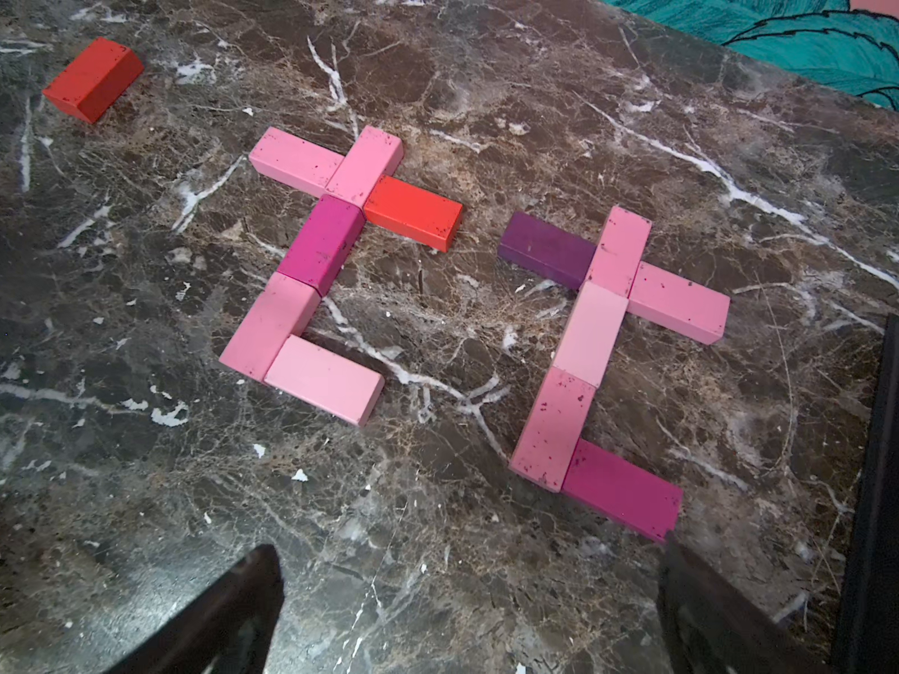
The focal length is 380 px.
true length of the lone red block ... 6.4 cm
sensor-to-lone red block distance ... 27.3 cm
